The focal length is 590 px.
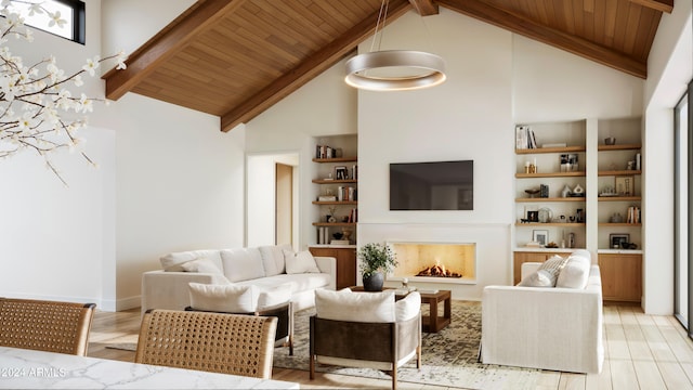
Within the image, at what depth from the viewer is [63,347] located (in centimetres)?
194

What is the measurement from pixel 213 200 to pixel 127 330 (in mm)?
3387

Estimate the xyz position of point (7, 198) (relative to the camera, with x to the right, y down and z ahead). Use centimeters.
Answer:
(-478, 5, 824)

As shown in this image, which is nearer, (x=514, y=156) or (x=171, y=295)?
(x=171, y=295)

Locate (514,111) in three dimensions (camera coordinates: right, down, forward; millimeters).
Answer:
(2359, -1176, 8203)

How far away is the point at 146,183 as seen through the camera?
25.4 ft

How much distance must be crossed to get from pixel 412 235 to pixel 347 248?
48.4 inches

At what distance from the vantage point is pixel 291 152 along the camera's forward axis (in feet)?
31.5

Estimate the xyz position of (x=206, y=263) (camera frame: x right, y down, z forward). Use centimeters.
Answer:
(-148, 73, 618)

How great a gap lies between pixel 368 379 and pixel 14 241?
624 cm

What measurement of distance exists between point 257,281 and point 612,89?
207 inches

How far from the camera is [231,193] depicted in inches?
376

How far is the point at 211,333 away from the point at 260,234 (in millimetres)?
8648

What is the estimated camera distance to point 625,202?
806cm

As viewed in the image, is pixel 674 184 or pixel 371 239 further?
pixel 371 239

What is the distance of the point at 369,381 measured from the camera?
4.27 metres

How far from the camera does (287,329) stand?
5039mm

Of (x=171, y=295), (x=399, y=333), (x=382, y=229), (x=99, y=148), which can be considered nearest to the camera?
(x=399, y=333)

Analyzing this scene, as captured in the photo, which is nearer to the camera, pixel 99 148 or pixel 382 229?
pixel 99 148

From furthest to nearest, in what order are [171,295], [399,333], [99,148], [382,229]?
[382,229]
[99,148]
[171,295]
[399,333]

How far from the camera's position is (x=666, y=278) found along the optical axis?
23.1 feet

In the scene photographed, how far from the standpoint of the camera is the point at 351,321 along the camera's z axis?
161 inches

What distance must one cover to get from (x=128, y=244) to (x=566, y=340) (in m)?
5.34
